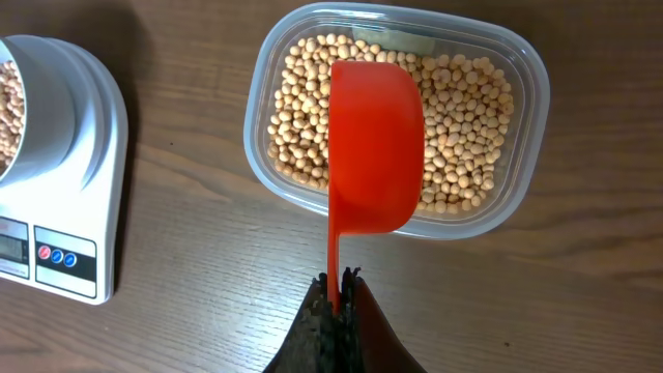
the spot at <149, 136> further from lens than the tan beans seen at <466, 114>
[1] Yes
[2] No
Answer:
1
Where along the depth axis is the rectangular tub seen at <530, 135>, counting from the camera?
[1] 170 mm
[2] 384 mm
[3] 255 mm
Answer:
1
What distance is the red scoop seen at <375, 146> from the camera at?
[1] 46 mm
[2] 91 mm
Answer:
2
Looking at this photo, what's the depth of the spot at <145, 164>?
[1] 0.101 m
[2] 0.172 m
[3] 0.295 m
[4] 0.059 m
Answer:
3
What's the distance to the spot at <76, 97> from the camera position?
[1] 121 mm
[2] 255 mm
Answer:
2
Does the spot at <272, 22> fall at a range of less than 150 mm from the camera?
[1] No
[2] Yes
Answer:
1
